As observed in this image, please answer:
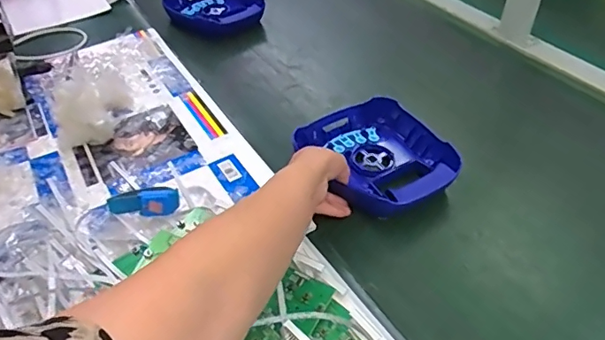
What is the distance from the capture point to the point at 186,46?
2.997 feet

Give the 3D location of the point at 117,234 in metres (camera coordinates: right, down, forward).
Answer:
(-0.214, 0.074, 0.574)

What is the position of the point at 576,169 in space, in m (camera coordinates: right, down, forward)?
(0.448, -0.002, 0.849)

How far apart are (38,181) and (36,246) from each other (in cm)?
12.1

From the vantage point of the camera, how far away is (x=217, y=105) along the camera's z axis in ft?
2.434

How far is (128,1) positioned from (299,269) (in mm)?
769

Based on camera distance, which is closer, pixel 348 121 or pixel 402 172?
pixel 402 172

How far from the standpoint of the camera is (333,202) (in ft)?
1.917

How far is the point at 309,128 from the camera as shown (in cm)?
66.7

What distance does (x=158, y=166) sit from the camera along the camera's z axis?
64.9 centimetres

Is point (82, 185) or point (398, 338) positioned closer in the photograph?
point (398, 338)

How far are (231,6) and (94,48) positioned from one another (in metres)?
0.290

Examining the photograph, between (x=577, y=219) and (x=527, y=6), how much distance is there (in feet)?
1.191

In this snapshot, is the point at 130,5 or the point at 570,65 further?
the point at 130,5

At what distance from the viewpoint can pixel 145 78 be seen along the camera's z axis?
0.808 metres

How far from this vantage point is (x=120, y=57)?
0.850 metres

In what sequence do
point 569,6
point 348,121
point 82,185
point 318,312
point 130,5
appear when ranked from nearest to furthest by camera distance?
point 318,312 < point 82,185 < point 348,121 < point 130,5 < point 569,6

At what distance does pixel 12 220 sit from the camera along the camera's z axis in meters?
0.577

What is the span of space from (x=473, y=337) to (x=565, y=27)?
1.154 m

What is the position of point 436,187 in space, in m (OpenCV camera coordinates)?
(0.153, 0.019, 0.588)

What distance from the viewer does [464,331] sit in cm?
51.2

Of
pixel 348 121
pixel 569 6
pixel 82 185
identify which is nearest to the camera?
pixel 82 185

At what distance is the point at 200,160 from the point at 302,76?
0.864 ft
